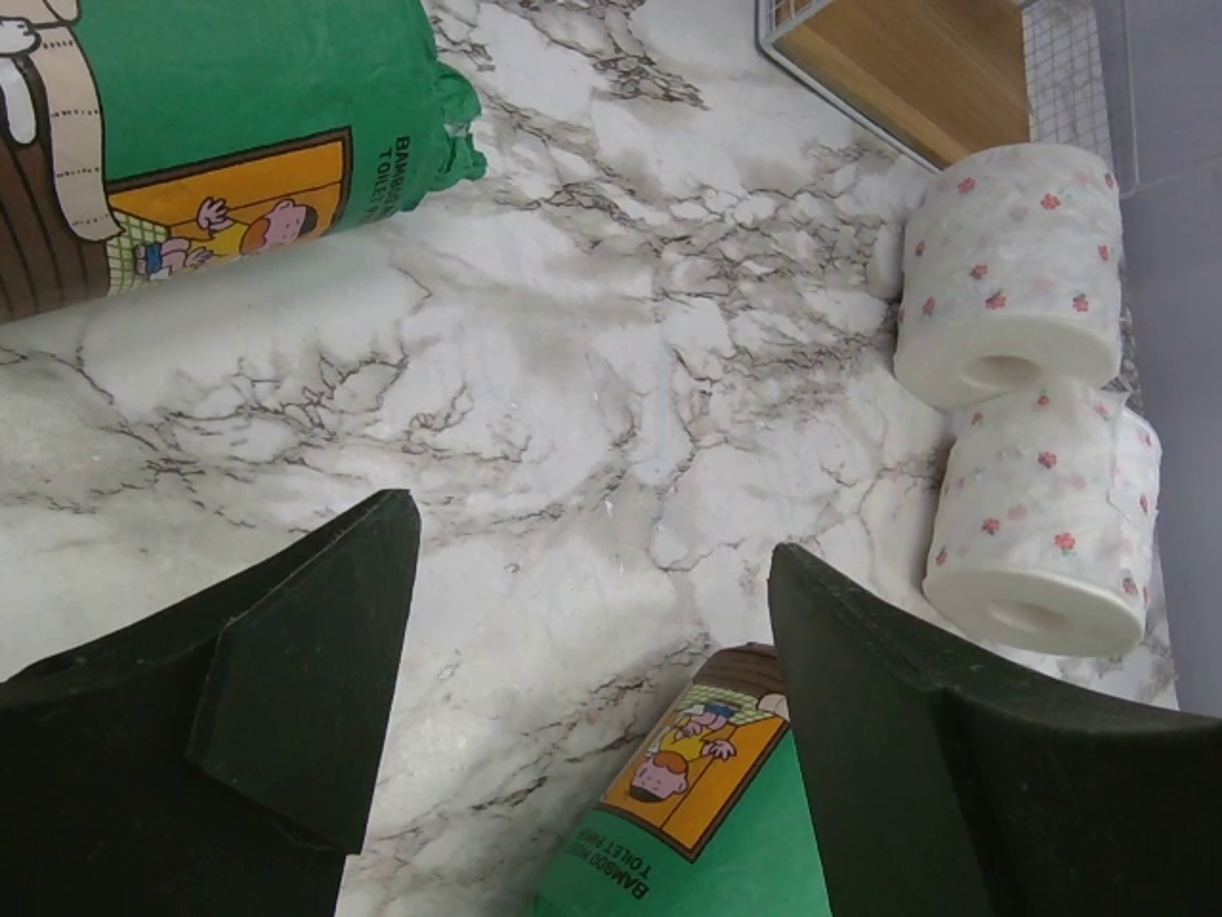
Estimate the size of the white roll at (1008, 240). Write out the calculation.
True size ≈ 13.3 cm
Edge pixels: (1008, 148), (1008, 390)
Size in pixels = 390 - 148 = 242 px
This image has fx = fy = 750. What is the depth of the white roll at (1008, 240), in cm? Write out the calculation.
Distance from the camera = focal length · true size / size in pixels = 750 · 13.3 / 242 = 41.2 cm
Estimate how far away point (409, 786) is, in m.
0.248
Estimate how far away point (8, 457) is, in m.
0.195
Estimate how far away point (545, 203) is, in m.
0.309
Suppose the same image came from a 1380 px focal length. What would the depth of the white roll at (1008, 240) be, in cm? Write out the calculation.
Distance from the camera = focal length · true size / size in pixels = 1380 · 13.3 / 242 = 75.8 cm
